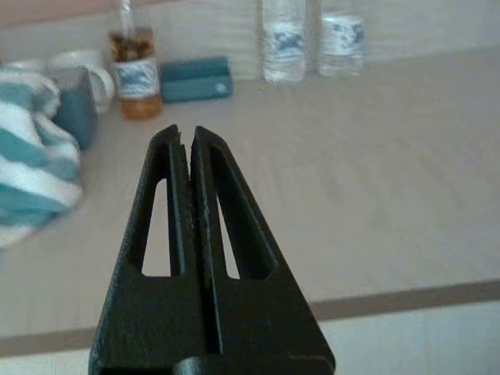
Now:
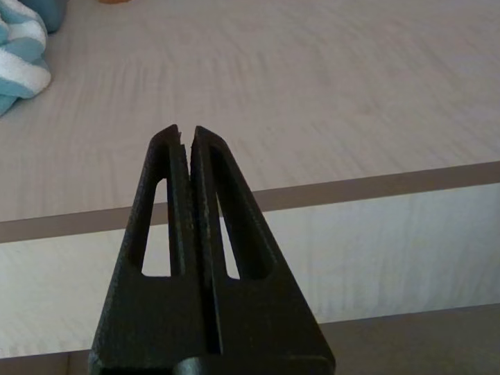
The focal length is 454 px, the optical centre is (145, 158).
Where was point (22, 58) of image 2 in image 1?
[58, 176]
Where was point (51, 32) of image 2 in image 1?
[83, 149]
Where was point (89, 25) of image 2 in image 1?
[116, 142]
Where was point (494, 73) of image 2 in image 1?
[494, 190]
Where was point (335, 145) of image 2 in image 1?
[348, 261]
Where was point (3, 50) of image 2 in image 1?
[41, 169]
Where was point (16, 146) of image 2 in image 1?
[50, 259]
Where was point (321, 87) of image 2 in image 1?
[332, 203]
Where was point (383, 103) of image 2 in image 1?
[391, 219]
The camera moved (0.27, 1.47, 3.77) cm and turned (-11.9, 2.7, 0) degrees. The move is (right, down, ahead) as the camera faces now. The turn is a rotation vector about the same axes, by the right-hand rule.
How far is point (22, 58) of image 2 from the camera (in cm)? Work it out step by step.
Match in image 1: (58, 176)
Lens distortion: small
Corrected for the turn = (58, 176) rotated by (11.9, -2.7, 0) degrees = (34, 81)
Shift in y = 81 - 58 = 23 px
Pixels from centre = 81 - 158 = -77 px
Depth = (focal length · move down - pixels from centre · move ahead) / shift = (454 · 1.47 - (-77) · 3.77) / 23 = (667.38 - (-290.29)) / 23 = 957.67 / 23 = 41.6 cm
